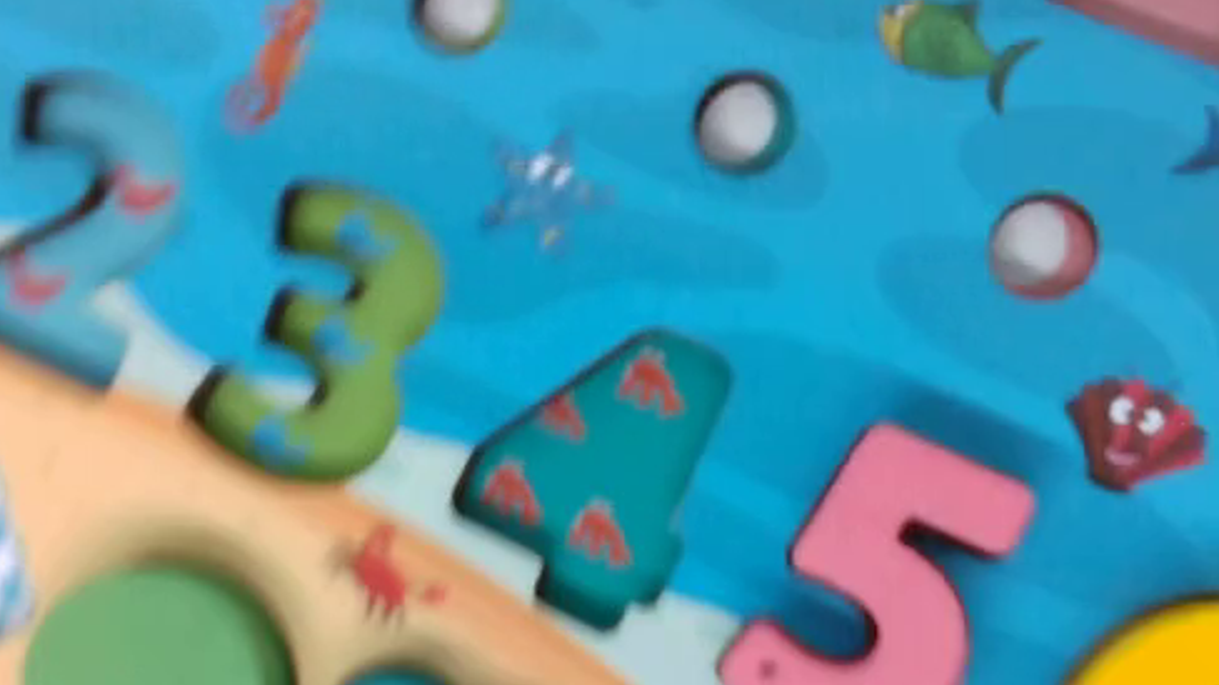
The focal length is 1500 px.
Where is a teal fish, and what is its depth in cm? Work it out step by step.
Pixel: (932, 38)
Endpoints: (891, 10), (1013, 68)
Span in the image = √((1013 - 891)² + (68 - 10)²) = 135 px
Actual span ≈ 1.6 cm
Distance from the camera = focal length × actual span / span in the image = 1500 × 1.6 / 135 = 17.8 cm
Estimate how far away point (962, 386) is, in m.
0.18
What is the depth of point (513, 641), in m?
0.19
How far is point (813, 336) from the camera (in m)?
0.18
